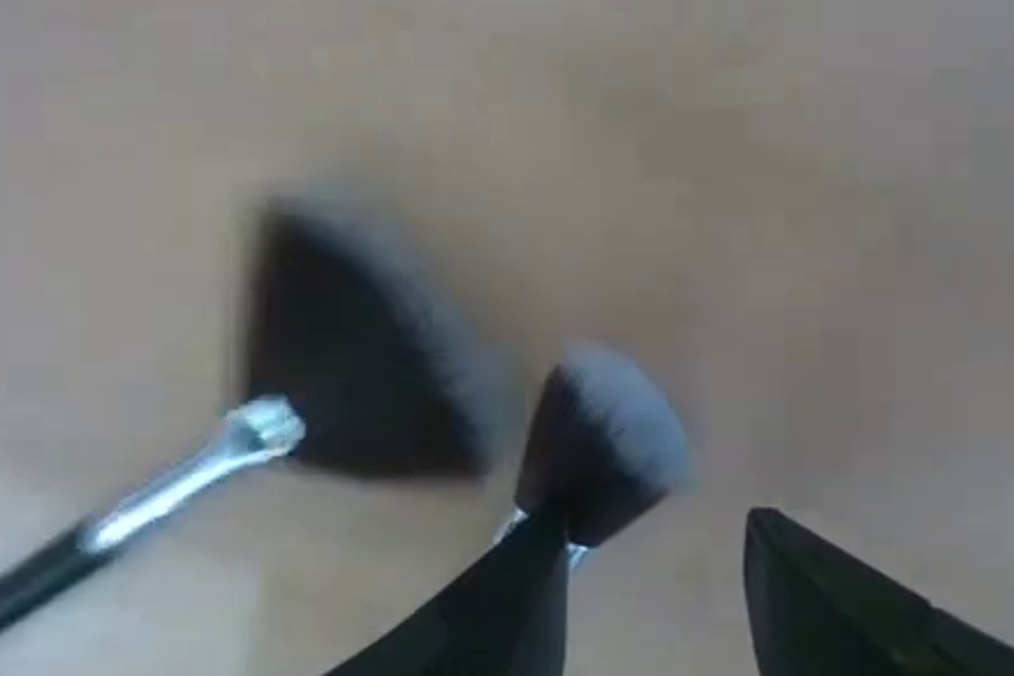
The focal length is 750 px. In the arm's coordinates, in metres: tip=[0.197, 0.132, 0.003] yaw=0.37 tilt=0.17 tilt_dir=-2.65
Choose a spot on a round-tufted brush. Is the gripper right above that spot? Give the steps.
Round-tufted brush: at (605, 445)
Going straight down, the gripper lands at: (671, 513)
Error right in the picture ≈ -0.011 m
Error up in the picture ≈ 0.012 m
Picture right, in the arm's axes = (cos(yaw), sin(yaw)) = (cos(0.37), sin(0.37)) = (0.932, 0.362)
Picture up, in the arm's axes = (-sin(yaw), cos(yaw)) = (-0.362, 0.932)
Move = error right * picture right + error up * picture up = -0.011 * (0.932, 0.362) + 0.012 * (-0.362, 0.932) = (-0.015, 0.007) m
Goal = tip + move = (0.197, 0.132) + (-0.015, 0.007) = (0.182, 0.139) m
Distance to move = sqrt((-0.015)^2 + 0.007^2) = 0.017 m
Lined up (within 0.02 m)? 0.017 < 0.02, so yes
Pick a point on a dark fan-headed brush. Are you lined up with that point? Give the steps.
Dark fan-headed brush: at (359, 373)
Going straight down, the gripper lands at: (671, 513)
Error right in the picture ≈ -0.046 m
Error up in the picture ≈ 0.021 m
Picture right, in the arm's axes = (cos(yaw), sin(yaw)) = (cos(0.37), sin(0.37)) = (0.932, 0.362)
Picture up, in the arm's axes = (-sin(yaw), cos(yaw)) = (-0.362, 0.932)
Move = error right * picture right + error up * picture up = -0.046 * (0.932, 0.362) + 0.021 * (-0.362, 0.932) = (-0.050, 0.003) m
Goal = tip + move = (0.197, 0.132) + (-0.050, 0.003) = (0.147, 0.135) m
Distance to move = sqrt((-0.050)^2 + 0.003^2) = 0.050 m
Lined up (within 0.02 m)? 0.050 >= 0.02, so no
